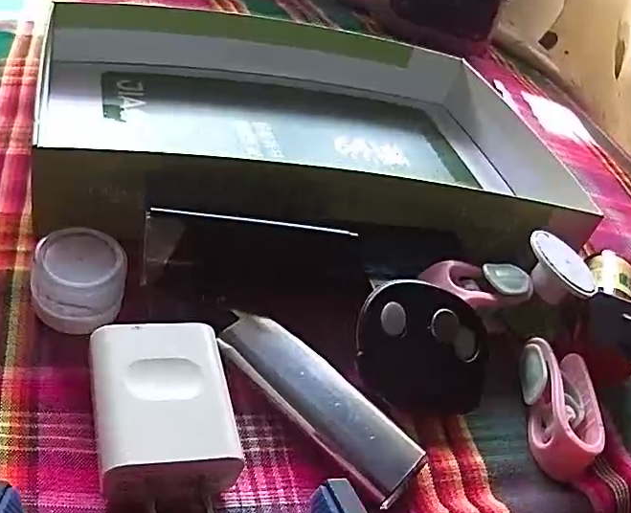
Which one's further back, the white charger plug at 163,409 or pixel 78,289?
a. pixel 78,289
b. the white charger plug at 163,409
a
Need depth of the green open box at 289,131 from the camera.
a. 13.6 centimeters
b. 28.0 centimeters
b
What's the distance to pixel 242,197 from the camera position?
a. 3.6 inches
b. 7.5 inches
b
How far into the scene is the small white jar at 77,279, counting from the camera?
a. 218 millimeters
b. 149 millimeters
b
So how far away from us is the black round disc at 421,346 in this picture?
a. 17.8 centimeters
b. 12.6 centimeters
a
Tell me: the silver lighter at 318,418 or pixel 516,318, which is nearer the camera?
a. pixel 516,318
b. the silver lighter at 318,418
b
